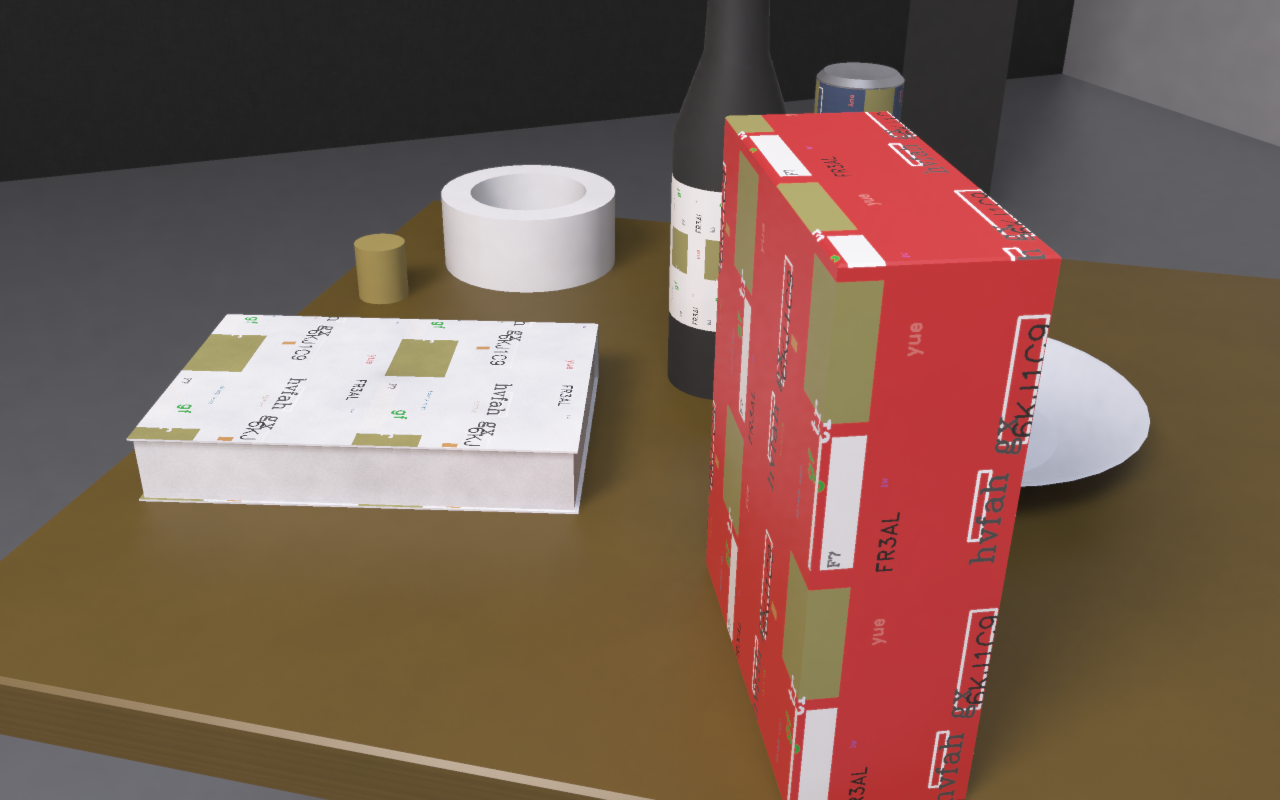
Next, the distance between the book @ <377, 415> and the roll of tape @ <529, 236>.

~232 mm

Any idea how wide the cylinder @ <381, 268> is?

~30 mm

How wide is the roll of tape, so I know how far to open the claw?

~110 mm

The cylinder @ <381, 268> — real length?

~42 mm

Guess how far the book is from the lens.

~584 mm

